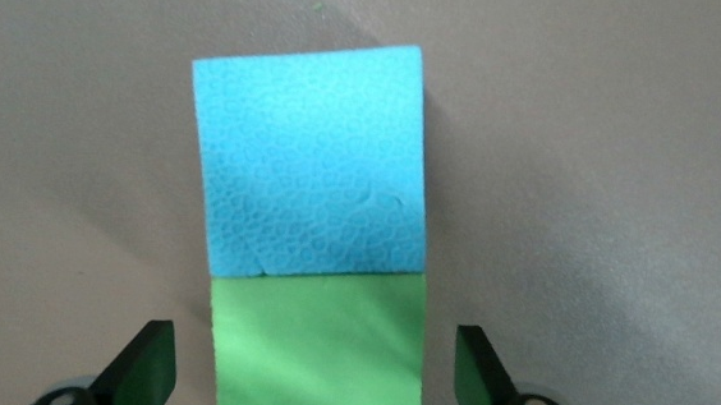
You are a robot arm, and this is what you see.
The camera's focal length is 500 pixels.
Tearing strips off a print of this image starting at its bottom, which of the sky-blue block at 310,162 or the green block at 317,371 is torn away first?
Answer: The green block
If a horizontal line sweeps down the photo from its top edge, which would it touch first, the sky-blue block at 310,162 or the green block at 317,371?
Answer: The sky-blue block
